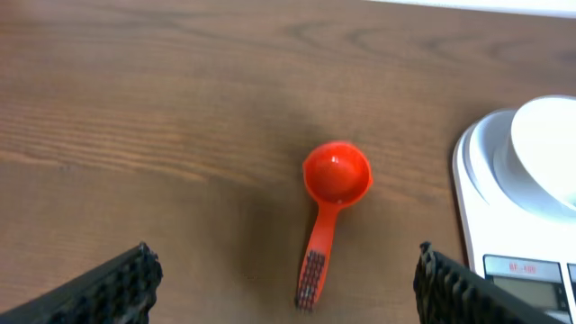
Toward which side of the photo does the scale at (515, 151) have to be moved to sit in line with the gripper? Left
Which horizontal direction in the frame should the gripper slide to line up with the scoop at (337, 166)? Right
